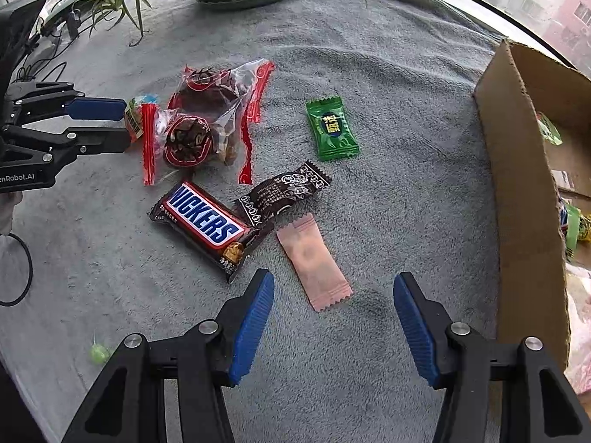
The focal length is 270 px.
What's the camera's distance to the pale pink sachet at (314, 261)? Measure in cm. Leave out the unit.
13.6
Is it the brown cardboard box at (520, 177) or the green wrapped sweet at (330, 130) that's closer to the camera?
brown cardboard box
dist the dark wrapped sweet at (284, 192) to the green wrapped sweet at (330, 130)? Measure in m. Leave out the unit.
0.053
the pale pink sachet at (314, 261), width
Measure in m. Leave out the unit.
0.020
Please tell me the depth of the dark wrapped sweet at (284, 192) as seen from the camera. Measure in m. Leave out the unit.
0.137
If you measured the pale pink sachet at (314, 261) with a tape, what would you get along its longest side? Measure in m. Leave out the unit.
0.049
